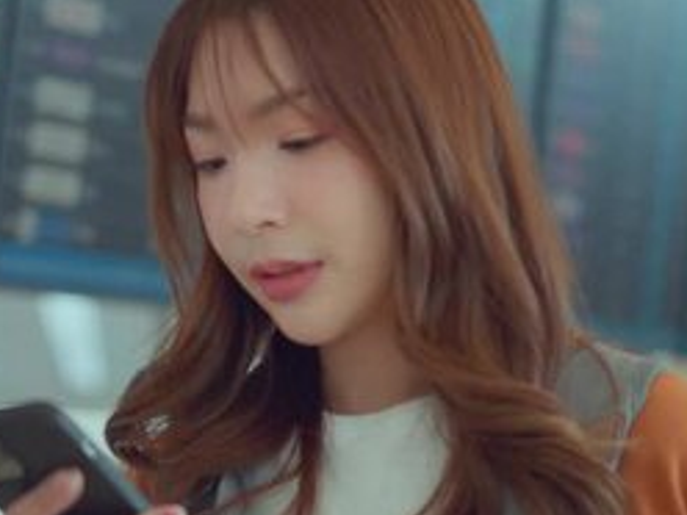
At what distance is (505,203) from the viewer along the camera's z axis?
1.53 meters

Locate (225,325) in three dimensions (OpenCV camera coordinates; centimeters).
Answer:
(-9, 5, 164)

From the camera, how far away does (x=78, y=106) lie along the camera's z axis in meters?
2.75

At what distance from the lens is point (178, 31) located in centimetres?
156

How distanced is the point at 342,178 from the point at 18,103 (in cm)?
127

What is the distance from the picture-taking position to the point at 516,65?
3599 millimetres

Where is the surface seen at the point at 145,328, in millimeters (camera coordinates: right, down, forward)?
(-305, 109, 3298)

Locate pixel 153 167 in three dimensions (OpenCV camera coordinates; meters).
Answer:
(-0.14, -0.07, 1.61)

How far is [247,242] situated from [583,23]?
2.37 m

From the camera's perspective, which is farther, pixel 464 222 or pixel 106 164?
pixel 106 164

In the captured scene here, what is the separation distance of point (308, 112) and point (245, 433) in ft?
0.91

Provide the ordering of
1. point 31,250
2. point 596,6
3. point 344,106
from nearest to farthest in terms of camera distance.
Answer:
point 344,106
point 31,250
point 596,6

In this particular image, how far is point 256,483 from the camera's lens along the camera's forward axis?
1611mm

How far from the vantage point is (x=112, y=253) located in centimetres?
280

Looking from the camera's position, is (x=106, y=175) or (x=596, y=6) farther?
(x=596, y=6)

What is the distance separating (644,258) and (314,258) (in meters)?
2.57

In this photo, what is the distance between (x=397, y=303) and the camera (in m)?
1.52

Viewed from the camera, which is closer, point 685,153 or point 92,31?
point 92,31

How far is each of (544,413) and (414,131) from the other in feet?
0.71

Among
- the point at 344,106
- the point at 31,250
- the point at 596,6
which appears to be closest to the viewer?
the point at 344,106

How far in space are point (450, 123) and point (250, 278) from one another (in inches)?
7.0

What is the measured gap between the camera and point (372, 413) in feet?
5.20

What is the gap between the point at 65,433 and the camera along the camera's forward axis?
1.22 meters
